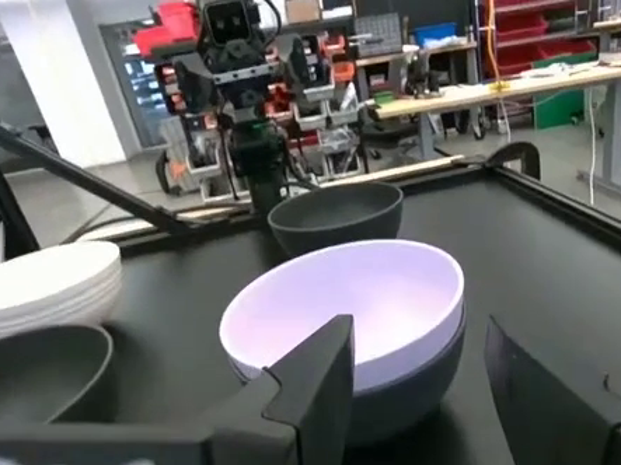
[request] According to the camera on the gripper, do we move up or down to point at the dark bowl near (31, 378)?
[reply] down
[request] In this wrist-cam shot, is the dark bowl near (31, 378) on the left or the right side of the fingers?
[reply] left
[request] How far in front of the tool tip does the white bowl near (383, 280) sit along the gripper's axis, ignoring sideways offset? Measure in metres.
[reply] 0.208
[request] How far must the jaws travel forward to reach the level of the dark bowl near (31, 378)? Measure in metres.
[reply] 0.185
[request] Is the white bowl near (383, 280) left or right of the gripper, and by how much? Measure in metres. Positive means right.
[reply] -0.005
